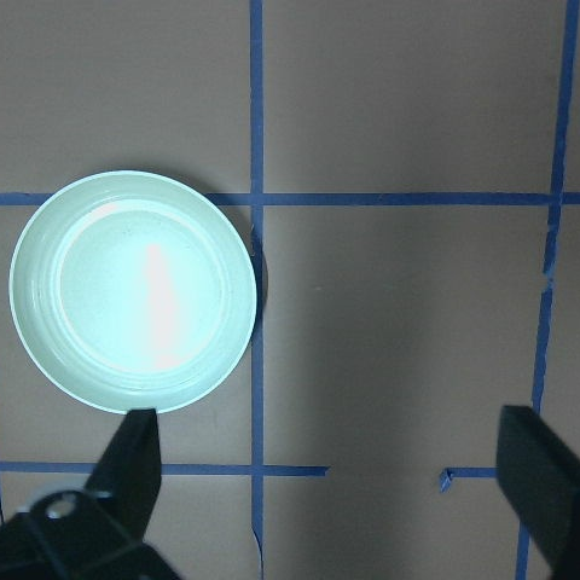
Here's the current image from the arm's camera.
Gripper needs to go left or right to reach the plate located at (133, 280)? Tell me briefly.
Left, judging by the image.
would 0.2 meters of forward travel leave the gripper short of the plate located at (133, 280)
yes
